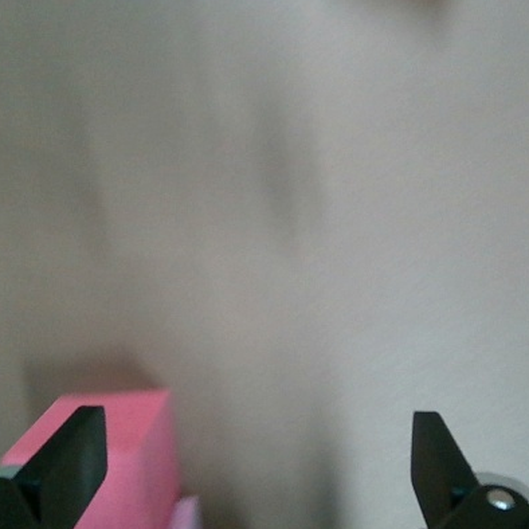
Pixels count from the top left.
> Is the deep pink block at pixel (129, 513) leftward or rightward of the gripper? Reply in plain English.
Horizontally, the deep pink block at pixel (129, 513) is offset from the gripper to the left.
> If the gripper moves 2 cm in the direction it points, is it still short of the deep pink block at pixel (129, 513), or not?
Yes.
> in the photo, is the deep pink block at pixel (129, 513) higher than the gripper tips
No.
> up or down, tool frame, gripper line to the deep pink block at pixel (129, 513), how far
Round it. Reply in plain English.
Relative to where the jaws point in the wrist view, the deep pink block at pixel (129, 513) is 5 cm down.
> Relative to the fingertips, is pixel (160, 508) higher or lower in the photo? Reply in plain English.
In the photo, pixel (160, 508) appears lower than the fingertips.
